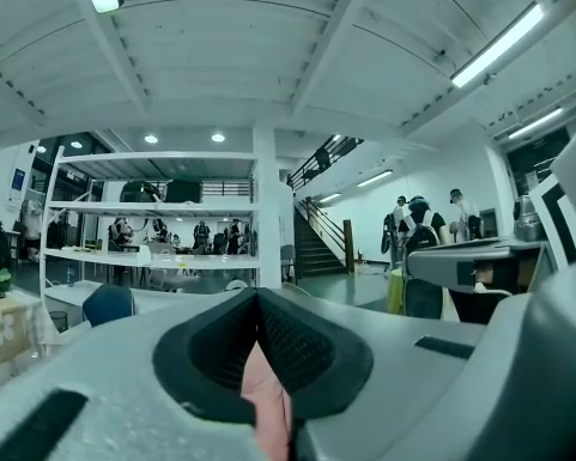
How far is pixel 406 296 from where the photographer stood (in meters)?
1.48

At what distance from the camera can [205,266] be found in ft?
3.85

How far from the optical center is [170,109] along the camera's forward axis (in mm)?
1573

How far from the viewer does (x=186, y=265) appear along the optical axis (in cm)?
112.7

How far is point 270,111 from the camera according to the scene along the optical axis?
76.17 inches
